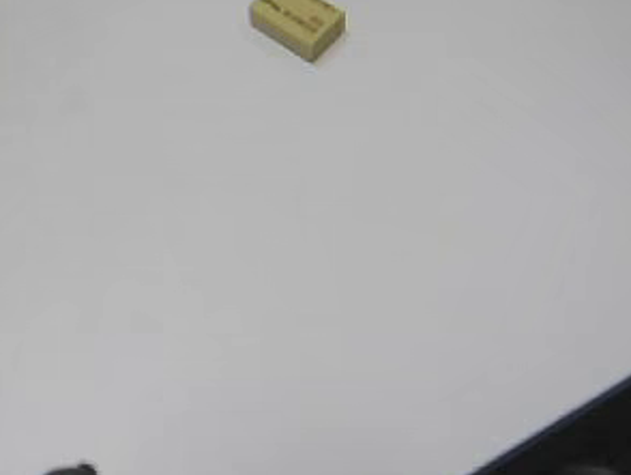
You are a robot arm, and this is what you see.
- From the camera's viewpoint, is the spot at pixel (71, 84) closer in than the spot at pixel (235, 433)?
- No
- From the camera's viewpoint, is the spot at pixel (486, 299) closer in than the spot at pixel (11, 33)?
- Yes
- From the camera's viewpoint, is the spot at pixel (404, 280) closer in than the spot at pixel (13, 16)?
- Yes
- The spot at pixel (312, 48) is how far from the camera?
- 399 millimetres
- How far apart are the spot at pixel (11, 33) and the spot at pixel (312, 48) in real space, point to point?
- 118 millimetres
